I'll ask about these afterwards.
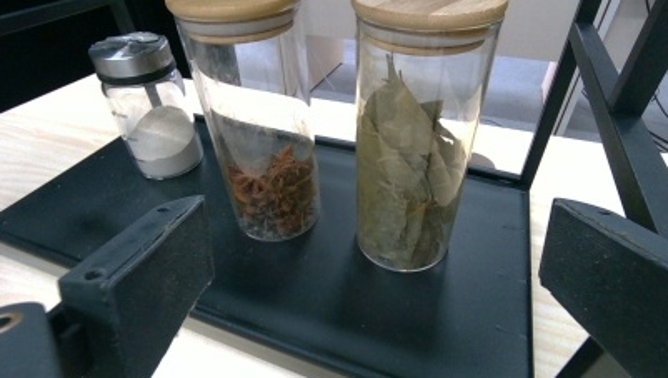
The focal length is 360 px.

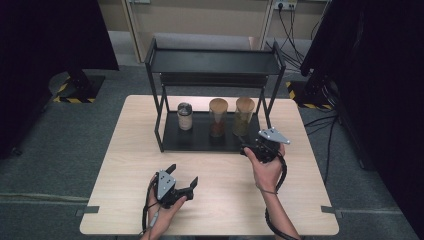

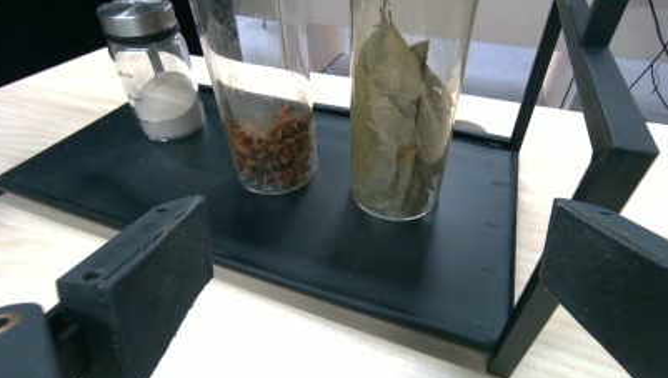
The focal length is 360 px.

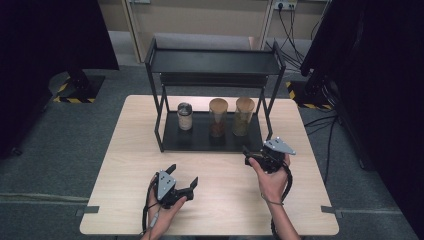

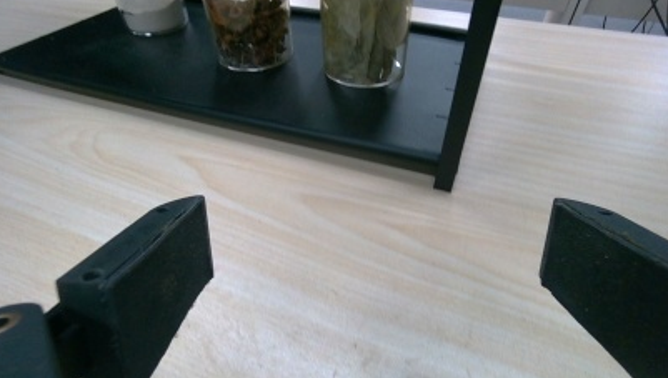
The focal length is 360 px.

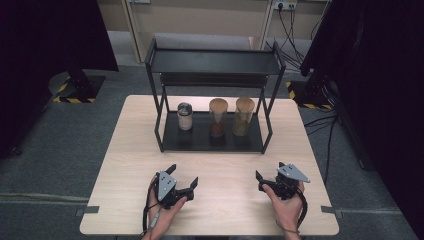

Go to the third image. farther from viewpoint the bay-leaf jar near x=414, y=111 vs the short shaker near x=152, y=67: The short shaker
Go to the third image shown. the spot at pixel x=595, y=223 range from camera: 7.6 cm
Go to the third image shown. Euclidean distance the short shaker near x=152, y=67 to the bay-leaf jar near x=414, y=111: 21.5 cm
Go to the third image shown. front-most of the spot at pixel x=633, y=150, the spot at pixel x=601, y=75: The spot at pixel x=633, y=150
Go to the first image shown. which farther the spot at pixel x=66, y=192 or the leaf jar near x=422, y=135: The spot at pixel x=66, y=192
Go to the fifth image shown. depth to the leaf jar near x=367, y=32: 24.1 cm
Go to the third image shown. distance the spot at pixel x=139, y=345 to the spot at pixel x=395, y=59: 16.2 cm
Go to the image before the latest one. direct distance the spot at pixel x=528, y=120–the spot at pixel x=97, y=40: 37.9 cm
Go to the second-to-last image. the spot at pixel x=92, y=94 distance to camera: 28.6 cm
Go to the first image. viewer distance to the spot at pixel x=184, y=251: 8.0 cm
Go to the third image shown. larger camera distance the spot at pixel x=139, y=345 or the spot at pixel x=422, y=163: The spot at pixel x=422, y=163
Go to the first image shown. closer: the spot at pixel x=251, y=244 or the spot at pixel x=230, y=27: The spot at pixel x=230, y=27
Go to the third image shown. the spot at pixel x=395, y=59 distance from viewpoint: 18.0 cm
